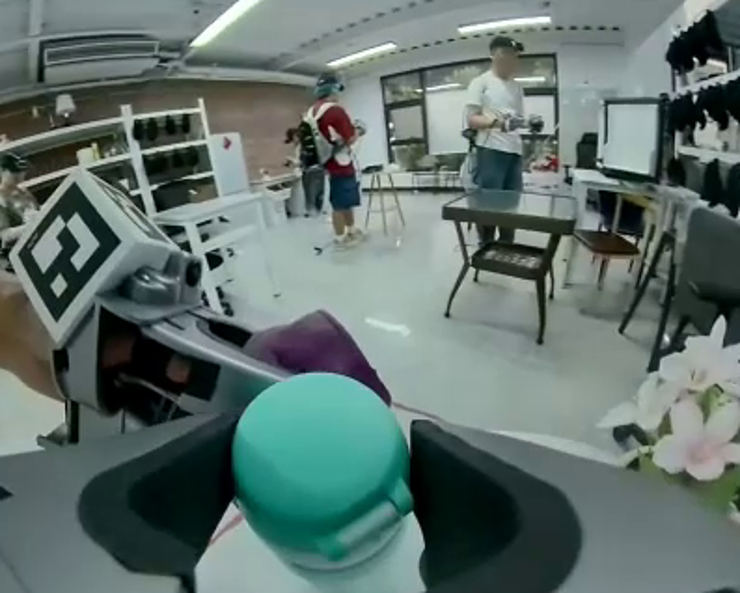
**I'd like the distance from the camera to the drink container at 315,459. (Unit: centimetres)**
Roughly 7 cm.

**Compare the depth of the point at 418,278 and the point at 297,448. Which is farther?**
The point at 418,278.

**What is the depth separation between the point at 465,411 and the point at 351,71, the farther of the two in centimetres?**
Roughly 393 cm.

**Quick one: depth of the point at 246,144 in centimetres?**
Roughly 417 cm.

**How far does the point at 112,124 lie from the point of view of this shot in centimetres?**
Roughly 204 cm.

**What's the camera's distance to the point at 86,157 in centimetres?**
Roughly 198 cm.

